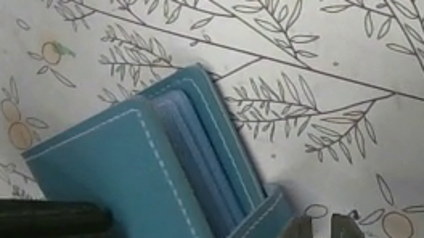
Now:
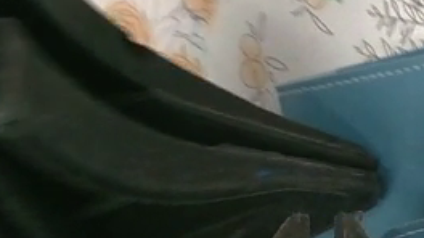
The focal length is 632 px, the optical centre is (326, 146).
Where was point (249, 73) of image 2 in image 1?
[17, 135]
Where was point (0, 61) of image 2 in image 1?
out of view
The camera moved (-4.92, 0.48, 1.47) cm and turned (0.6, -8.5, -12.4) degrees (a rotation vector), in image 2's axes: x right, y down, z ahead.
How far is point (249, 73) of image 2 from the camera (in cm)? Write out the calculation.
In image 1: (17, 135)
Lens distortion: small
Without the rotation = (17, 135) rotated by (-0.6, 8.5, 12.4) degrees = (134, 89)
Shift in x = 134 - 249 = -115 px
Pixels from centre = 134 - 326 = -192 px
Depth = (focal length × move right - pixels from centre × move ahead) / shift = (632 × (-4.92) - (-192) × 1.47) / (-115) = (-3109.44 - (-282.24)) / (-115) = -2827.2 / (-115) = 24.6 cm
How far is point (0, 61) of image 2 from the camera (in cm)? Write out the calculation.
In image 1: out of view, so can't triangulate
Estimated depth ≈ 9.5 cm
